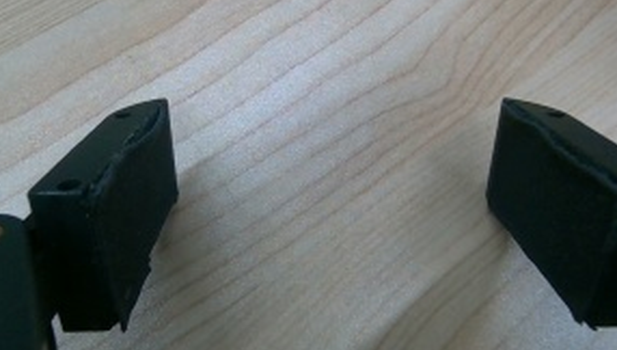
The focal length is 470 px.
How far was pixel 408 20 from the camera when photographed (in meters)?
0.122

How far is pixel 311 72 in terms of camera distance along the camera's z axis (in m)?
0.116

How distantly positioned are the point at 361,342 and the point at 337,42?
7.2cm

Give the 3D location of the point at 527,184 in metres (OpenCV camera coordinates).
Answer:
(0.038, 0.002, 0.081)

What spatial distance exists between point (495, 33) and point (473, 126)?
0.095 ft

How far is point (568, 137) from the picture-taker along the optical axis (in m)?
0.073

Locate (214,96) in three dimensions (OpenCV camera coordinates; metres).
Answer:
(-0.023, -0.019, 0.113)

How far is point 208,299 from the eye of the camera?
96 mm

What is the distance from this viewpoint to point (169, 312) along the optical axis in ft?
0.311

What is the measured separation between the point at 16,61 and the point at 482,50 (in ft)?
0.390

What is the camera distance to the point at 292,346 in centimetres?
9.3

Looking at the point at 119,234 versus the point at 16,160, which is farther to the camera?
the point at 16,160

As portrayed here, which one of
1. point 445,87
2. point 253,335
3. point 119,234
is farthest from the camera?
point 445,87

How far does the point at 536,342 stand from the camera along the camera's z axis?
0.095m

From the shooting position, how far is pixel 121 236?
69 mm

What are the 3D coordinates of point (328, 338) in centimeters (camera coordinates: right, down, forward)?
(0.4, 3.2, 9.4)

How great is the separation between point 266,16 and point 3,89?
68 mm

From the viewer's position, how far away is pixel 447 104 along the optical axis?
4.46 inches

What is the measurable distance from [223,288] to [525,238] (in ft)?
0.191

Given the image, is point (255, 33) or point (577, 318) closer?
point (577, 318)

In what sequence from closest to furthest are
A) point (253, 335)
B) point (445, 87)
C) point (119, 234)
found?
point (119, 234), point (253, 335), point (445, 87)

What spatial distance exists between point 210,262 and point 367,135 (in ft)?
0.149

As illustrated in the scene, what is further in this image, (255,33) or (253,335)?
(255,33)
